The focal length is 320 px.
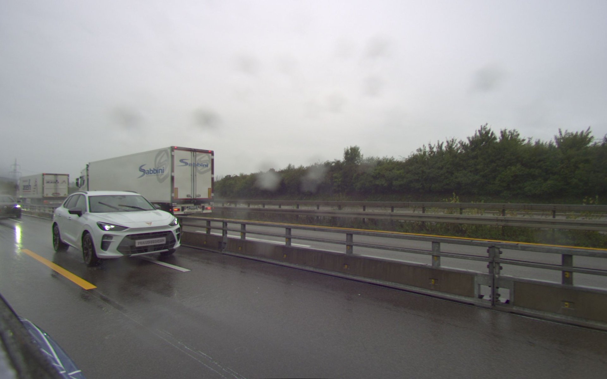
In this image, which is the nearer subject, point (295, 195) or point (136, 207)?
point (136, 207)

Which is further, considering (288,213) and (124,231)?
(288,213)

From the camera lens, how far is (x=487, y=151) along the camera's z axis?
32.5 metres

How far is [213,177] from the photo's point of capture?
16.6 m

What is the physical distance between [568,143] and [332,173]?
27.1 meters

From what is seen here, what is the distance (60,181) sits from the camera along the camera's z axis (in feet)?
121

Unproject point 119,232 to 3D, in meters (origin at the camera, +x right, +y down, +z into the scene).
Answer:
(-3.95, 0.95, 6.96)

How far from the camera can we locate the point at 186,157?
1573 centimetres

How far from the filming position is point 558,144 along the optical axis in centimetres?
3007

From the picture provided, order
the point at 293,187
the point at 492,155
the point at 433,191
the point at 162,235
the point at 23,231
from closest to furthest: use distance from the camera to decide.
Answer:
the point at 162,235 → the point at 23,231 → the point at 492,155 → the point at 433,191 → the point at 293,187

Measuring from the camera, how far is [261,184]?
55.8m

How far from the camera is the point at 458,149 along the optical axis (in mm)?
36779

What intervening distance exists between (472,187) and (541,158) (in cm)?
636

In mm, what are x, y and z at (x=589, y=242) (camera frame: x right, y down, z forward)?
(8306, 1501, 9026)

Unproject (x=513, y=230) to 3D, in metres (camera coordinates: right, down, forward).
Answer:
(7.32, 1.38, 10.75)

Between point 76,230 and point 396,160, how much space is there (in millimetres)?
40812

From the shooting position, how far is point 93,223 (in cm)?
695

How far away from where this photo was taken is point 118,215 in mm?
7457

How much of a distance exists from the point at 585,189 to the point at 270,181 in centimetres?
3895

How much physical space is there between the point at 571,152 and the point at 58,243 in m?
37.1

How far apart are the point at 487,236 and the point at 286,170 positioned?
151 feet

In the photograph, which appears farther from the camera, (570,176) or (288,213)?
(570,176)

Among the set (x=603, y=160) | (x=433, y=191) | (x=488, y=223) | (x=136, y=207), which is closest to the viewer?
(x=136, y=207)
